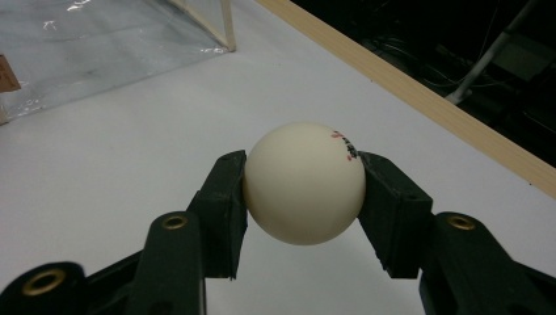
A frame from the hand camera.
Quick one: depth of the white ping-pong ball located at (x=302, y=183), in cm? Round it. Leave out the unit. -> 8
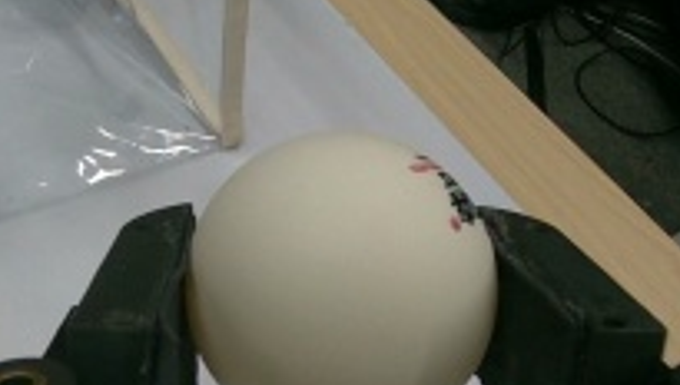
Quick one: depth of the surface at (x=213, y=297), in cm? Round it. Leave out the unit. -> 8
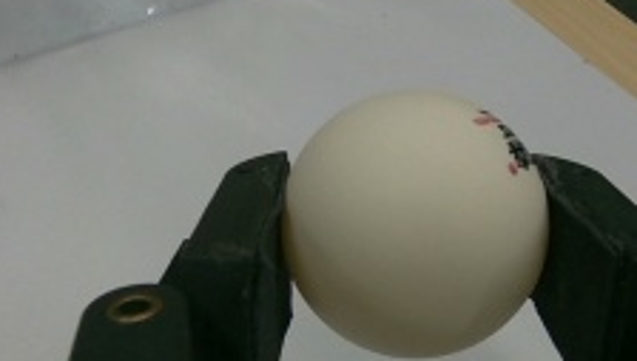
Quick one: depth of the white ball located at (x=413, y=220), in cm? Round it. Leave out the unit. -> 8
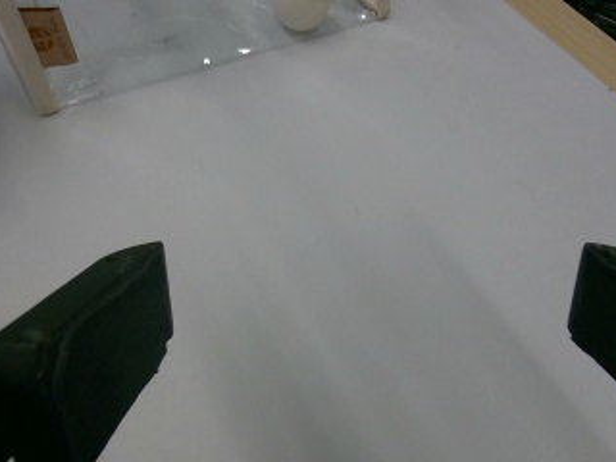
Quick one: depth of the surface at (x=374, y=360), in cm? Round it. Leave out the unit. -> 19
